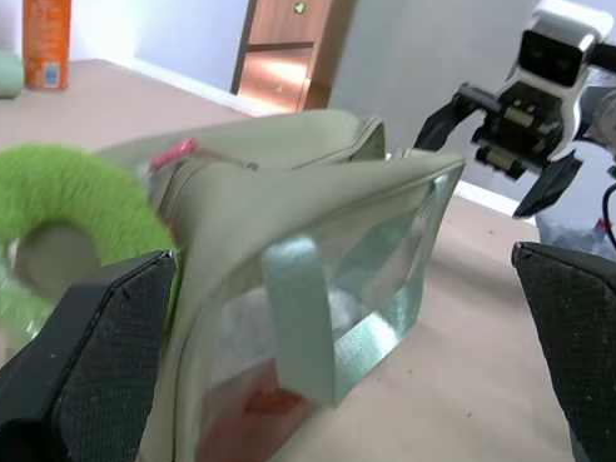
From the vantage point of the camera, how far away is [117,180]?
0.142 metres

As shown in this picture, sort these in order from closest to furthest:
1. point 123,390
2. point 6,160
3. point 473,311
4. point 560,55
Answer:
point 123,390
point 6,160
point 560,55
point 473,311

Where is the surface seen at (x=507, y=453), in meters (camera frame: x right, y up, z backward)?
(0.124, -0.139, -0.302)

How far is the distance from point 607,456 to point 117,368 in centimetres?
7.4

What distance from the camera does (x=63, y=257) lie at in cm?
14.6

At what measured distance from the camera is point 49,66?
0.636 m

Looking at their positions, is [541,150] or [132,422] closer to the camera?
[132,422]

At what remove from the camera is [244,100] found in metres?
0.886

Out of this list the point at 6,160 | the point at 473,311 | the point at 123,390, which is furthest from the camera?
the point at 473,311

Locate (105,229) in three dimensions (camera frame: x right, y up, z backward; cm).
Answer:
(-5.7, 0.0, -13.7)

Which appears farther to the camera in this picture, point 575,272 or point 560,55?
point 560,55

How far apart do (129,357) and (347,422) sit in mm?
239

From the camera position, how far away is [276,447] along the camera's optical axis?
23.6cm

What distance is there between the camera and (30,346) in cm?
6.4

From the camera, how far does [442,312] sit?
16.77 inches

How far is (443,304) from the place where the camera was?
0.437 m

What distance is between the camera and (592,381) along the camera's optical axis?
0.076 meters

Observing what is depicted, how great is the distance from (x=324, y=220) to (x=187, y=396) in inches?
2.86

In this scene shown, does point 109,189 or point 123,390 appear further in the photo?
point 109,189

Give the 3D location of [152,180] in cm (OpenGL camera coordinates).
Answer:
(-5.2, 1.7, -16.3)

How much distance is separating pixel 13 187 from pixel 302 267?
0.087 metres

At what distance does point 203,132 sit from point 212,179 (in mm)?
34

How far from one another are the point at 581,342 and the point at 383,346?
0.189 meters
